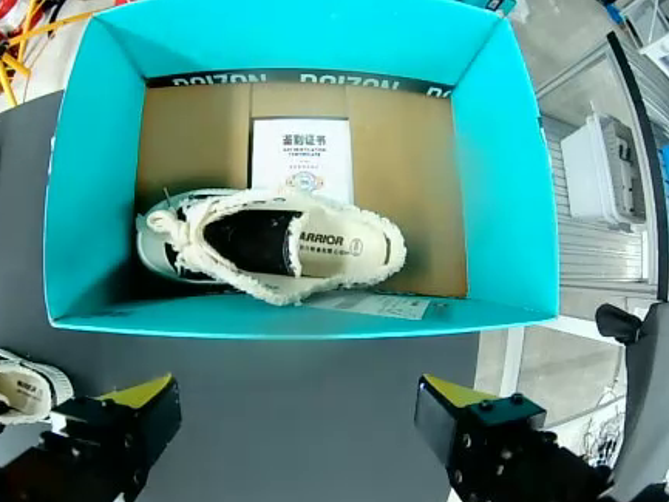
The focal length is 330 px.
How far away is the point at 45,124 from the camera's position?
0.312 metres

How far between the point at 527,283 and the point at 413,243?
0.453 ft

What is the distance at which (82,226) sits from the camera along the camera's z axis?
21.9 cm

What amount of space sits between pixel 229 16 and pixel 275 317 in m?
0.276

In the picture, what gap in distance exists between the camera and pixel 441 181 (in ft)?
1.191

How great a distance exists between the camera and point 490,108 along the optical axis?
0.290 meters

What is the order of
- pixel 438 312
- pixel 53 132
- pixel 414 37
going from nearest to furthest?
pixel 438 312 → pixel 414 37 → pixel 53 132

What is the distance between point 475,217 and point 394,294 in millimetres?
126

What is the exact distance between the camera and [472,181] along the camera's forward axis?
344mm

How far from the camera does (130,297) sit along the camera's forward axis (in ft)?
0.996

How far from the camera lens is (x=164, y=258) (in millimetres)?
274

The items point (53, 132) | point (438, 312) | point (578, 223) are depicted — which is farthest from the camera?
point (578, 223)

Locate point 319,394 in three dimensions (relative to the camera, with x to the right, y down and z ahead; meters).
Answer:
(-0.015, 0.163, 0.343)

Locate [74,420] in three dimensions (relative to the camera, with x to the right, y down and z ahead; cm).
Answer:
(-6.3, 4.2, 5.3)

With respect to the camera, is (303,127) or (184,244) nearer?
(184,244)

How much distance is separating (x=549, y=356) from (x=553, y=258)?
1.434m

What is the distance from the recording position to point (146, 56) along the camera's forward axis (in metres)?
0.264

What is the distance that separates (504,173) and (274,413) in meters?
0.357

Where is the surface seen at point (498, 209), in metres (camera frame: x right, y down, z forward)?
(0.166, -0.043, 0.297)

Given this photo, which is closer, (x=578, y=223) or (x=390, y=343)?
(x=390, y=343)

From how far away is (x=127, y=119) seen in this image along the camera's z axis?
0.942 ft

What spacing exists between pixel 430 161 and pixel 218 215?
247 millimetres

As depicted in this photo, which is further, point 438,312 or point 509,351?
point 509,351
